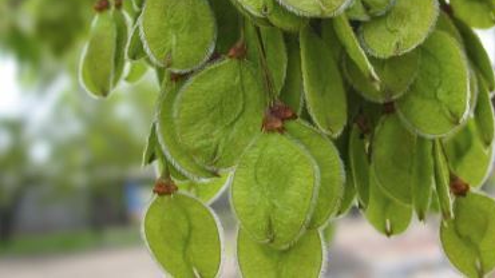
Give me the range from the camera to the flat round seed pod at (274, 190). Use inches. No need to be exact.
roughly 10in
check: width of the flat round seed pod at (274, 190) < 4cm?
yes
